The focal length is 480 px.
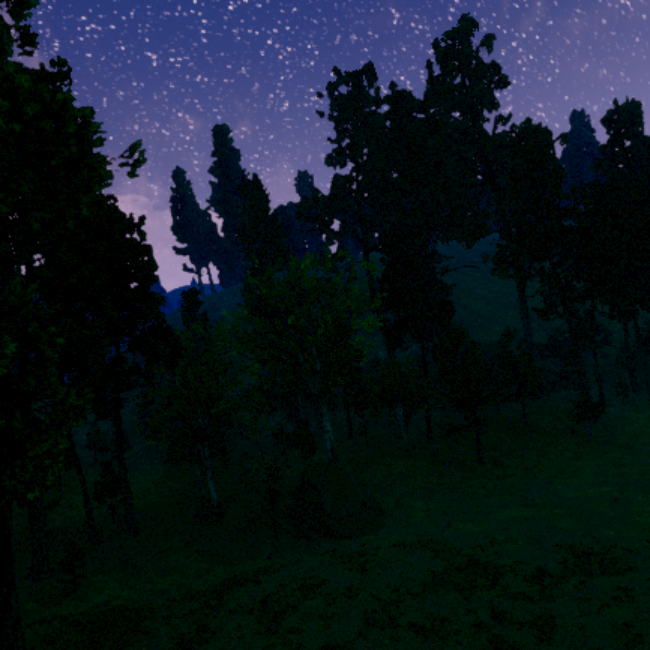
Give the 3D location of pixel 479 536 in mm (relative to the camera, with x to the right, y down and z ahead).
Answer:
(11345, 15381, 35780)

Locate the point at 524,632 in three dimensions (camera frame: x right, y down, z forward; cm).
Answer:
(970, 1485, 2389)

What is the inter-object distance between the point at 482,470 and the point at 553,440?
10410 millimetres

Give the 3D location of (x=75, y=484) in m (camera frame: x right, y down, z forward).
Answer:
(-32.40, 20.48, 64.18)

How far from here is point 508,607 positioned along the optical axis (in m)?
26.2

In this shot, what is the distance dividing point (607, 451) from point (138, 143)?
5182 centimetres

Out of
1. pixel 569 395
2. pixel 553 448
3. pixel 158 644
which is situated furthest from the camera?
pixel 569 395

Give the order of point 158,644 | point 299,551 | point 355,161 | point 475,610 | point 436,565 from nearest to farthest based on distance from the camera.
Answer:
point 475,610 → point 158,644 → point 436,565 → point 299,551 → point 355,161

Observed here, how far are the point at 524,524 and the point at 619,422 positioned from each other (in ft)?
88.5

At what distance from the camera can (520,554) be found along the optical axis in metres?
32.3

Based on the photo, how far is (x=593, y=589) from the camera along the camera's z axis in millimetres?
27119

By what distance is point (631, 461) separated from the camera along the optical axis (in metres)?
45.4

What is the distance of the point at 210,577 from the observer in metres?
36.4

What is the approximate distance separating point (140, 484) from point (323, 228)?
4309 centimetres

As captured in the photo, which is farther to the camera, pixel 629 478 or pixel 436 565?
pixel 629 478

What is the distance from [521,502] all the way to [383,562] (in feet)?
48.3

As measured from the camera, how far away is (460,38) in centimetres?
7412

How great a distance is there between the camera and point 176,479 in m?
59.6

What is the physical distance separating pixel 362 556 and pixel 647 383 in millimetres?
49620

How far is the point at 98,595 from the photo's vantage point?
114 feet

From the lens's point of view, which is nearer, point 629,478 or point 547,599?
point 547,599

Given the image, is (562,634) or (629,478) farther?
(629,478)

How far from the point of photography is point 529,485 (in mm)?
43961
